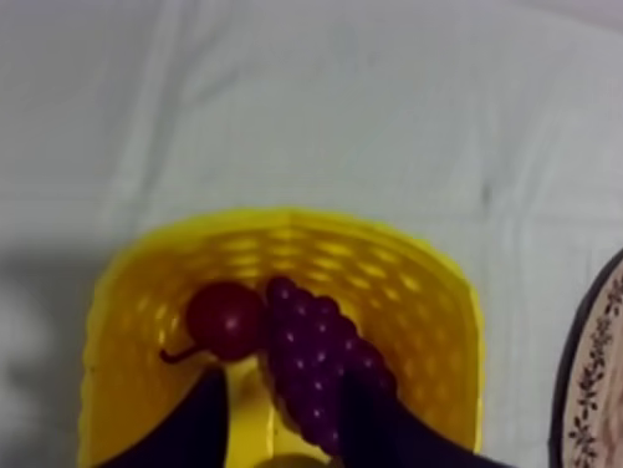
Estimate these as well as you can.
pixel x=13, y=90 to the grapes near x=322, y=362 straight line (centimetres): 36
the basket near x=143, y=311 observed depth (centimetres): 26
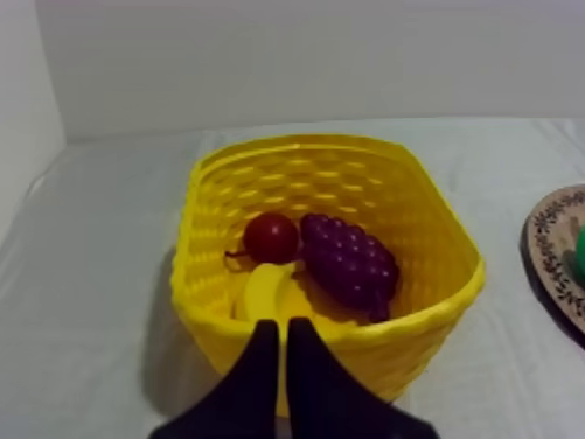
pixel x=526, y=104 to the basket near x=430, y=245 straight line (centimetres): 53
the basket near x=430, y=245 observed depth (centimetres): 33
